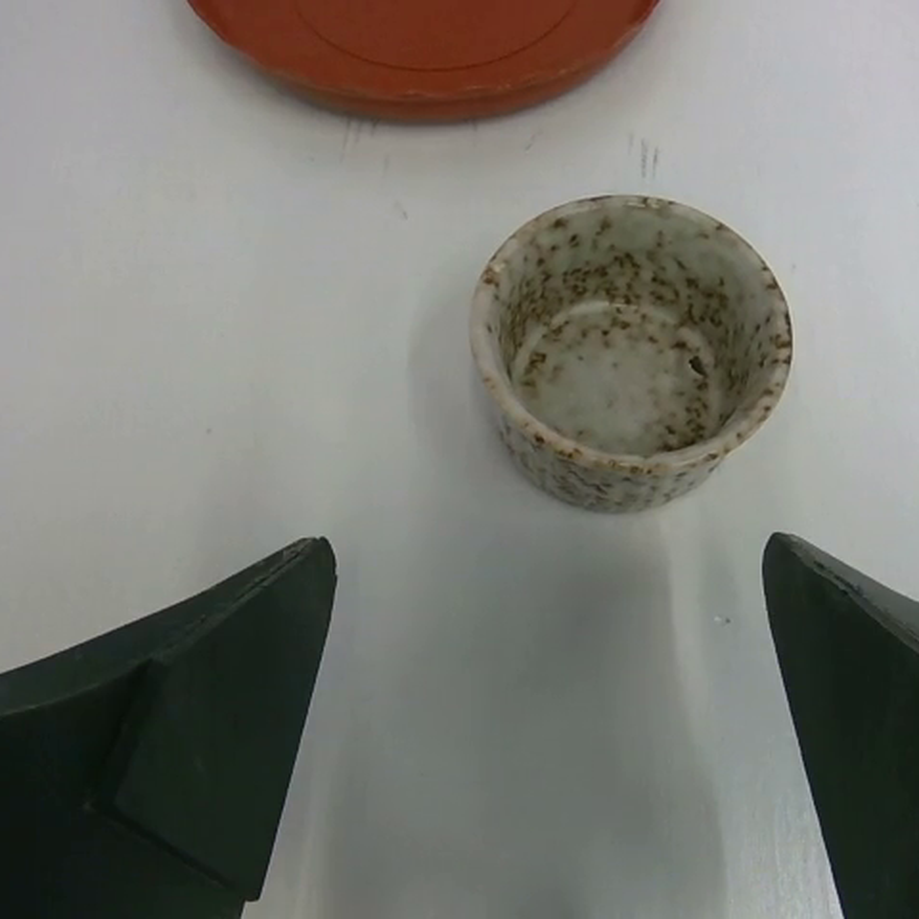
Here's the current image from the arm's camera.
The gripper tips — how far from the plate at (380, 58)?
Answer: About 7.6 in from the plate at (380, 58).
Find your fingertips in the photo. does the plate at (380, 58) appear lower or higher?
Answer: The plate at (380, 58) is higher in the photo.
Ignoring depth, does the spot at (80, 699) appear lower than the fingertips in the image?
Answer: Yes.
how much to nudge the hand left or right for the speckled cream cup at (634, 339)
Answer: Best guess: 0.9 in right.
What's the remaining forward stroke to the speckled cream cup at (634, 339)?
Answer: 2.9 in from the fingertips.
